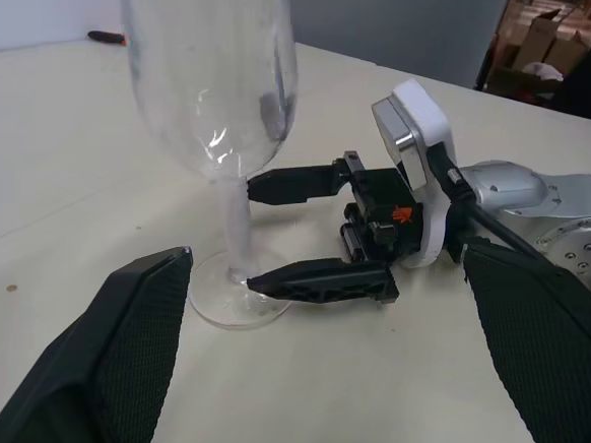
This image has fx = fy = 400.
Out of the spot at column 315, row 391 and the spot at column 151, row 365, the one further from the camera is the spot at column 315, row 391.
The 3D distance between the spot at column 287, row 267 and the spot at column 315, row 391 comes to 6.6 cm.
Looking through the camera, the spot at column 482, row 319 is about 9.4 cm away.
